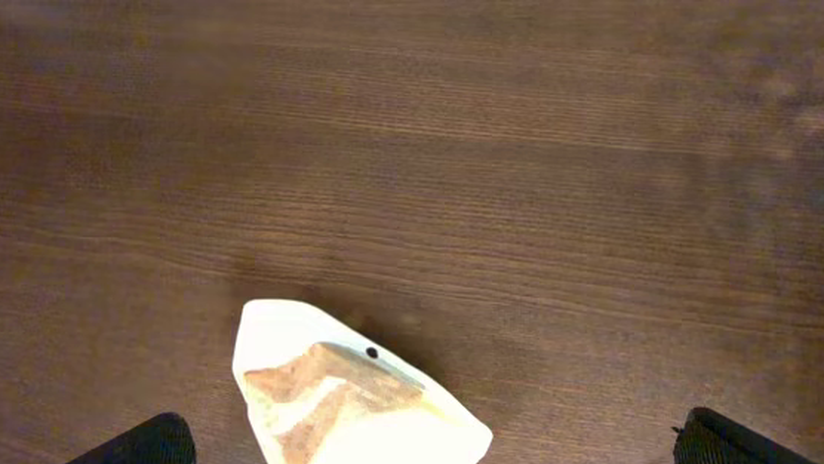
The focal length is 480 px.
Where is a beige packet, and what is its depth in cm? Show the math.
Position in the image: (371, 438)
Edges: (252, 425), (443, 389)
Size in pixels = √((443 − 252)² + (425 − 389)²) = 194 px
True size ≈ 10.3 cm
Depth = focal length × true size ÷ size in pixels = 480 × 10.3 ÷ 194 = 25.5 cm
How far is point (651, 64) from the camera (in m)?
0.308
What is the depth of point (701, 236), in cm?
28.2
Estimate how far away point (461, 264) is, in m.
0.297
